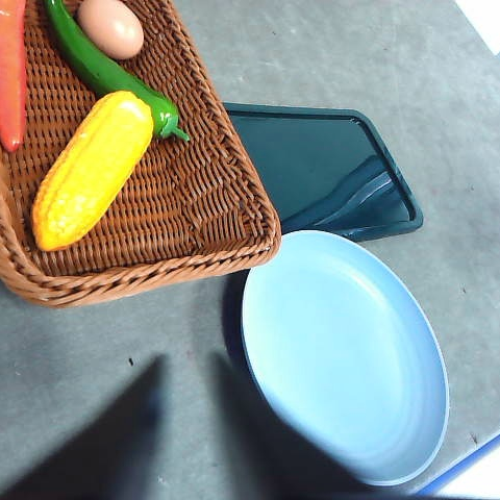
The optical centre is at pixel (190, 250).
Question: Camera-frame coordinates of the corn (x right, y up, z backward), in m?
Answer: -0.066, 0.043, -0.295

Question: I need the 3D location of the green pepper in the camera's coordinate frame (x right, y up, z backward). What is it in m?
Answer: -0.073, 0.143, -0.375

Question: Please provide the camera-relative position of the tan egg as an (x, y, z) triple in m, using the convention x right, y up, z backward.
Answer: -0.068, 0.188, -0.390

